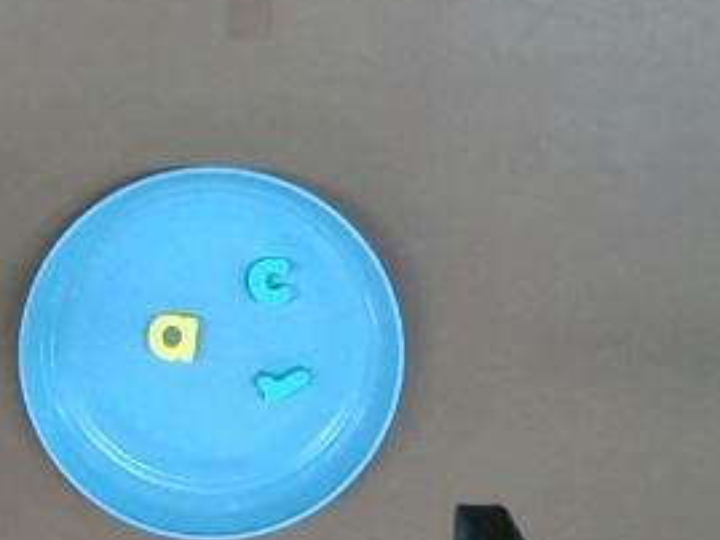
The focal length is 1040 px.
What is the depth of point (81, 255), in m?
0.540
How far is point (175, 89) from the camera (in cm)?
54.3
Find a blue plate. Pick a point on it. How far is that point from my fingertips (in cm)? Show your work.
Where the fingertips would meet: pixel (154, 534), depth ≈ 16.4 cm
Blue plate: pixel (215, 319), depth ≈ 55.1 cm
Forward = object depth − fingertip depth = 55.1 − 16.4 = 38.7 cm
Right of the fingertips ≈ 0.8 cm
Down from the fingertips ≈ 3.2 cm
Straight-line distance = √(forward² + right² + down²) = √(38.7² + 0.8² + 3.2²) = 38.8 cm
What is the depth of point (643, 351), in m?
0.560
